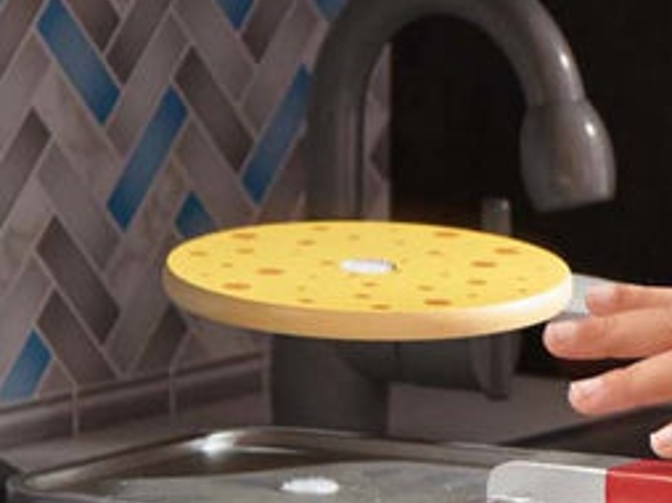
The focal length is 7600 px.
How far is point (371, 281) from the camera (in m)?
2.658
